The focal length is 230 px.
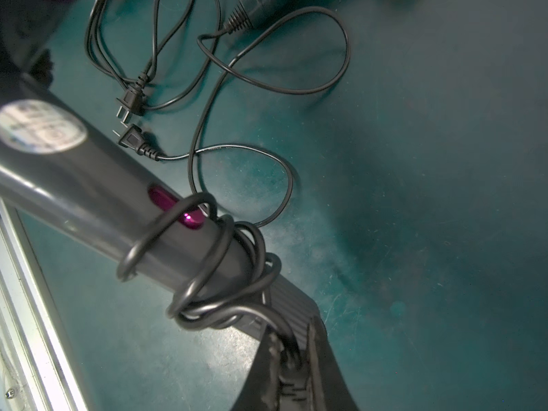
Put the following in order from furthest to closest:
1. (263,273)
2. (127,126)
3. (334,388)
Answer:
1. (127,126)
2. (263,273)
3. (334,388)

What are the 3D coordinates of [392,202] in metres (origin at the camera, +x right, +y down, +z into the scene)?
(0.119, -0.003, 0.223)

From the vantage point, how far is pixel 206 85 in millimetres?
286

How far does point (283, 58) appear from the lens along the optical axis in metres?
0.265

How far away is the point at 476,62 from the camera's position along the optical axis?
21.5cm

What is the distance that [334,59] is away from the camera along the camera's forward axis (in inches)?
9.86

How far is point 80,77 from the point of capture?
1.109 ft

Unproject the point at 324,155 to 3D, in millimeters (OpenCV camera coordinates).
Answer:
(55, -50, 243)

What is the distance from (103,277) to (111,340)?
69mm

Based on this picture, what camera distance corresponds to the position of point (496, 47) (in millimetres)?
212

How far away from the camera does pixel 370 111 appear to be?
23.6 cm

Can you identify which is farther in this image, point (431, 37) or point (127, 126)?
point (127, 126)

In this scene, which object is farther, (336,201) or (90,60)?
(90,60)

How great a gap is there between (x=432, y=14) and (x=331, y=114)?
0.144 m

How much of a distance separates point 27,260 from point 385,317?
1.445 ft

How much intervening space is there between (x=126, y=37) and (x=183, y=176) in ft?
0.681

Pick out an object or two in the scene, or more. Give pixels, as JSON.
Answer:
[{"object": "black cord", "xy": [202, 314]}]

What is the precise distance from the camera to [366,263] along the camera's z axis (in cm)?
22.4
